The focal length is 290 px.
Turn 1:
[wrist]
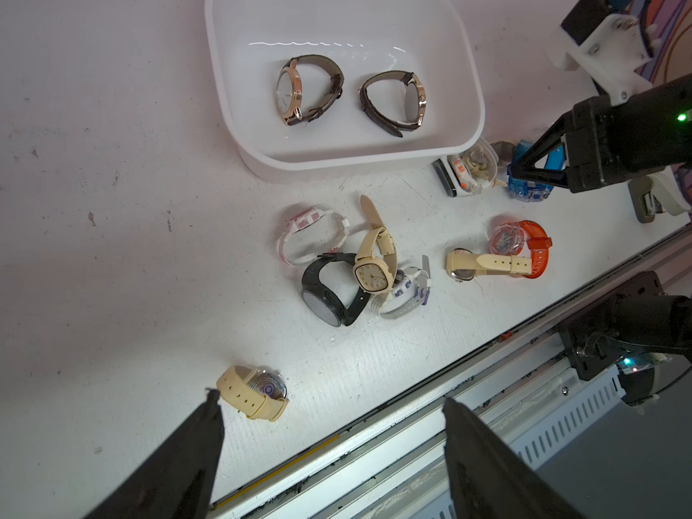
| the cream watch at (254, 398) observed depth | 186 mm. |
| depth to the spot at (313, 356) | 269 mm. |
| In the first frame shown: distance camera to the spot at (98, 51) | 234 mm. |
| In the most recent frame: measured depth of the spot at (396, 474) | 282 mm. |
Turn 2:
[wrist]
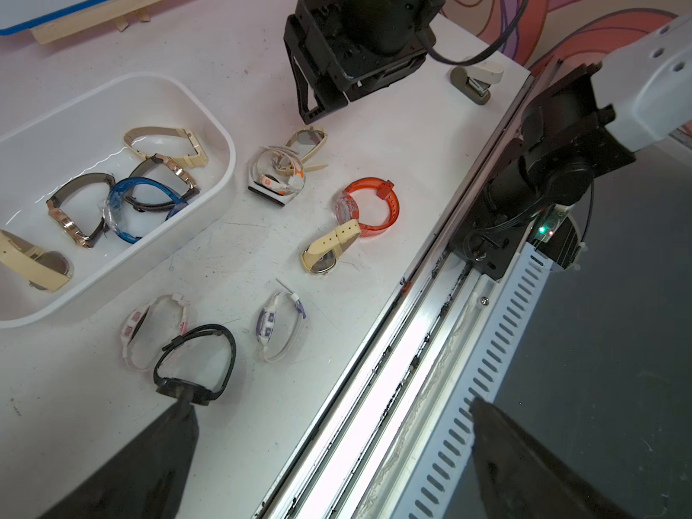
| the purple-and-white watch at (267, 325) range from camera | 266 mm. |
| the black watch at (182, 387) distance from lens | 228 mm. |
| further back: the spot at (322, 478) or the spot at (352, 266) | The spot at (352, 266). |
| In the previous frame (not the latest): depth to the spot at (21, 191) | 206 mm. |
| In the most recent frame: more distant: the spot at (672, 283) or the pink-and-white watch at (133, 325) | The spot at (672, 283). |
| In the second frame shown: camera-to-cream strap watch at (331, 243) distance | 275 mm. |
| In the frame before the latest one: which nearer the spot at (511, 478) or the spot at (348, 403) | The spot at (511, 478). |
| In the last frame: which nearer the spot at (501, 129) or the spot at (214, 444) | The spot at (214, 444). |
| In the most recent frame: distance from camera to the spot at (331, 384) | 287 mm. |
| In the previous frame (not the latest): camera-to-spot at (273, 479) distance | 246 mm. |
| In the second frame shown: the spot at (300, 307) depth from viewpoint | 292 mm. |
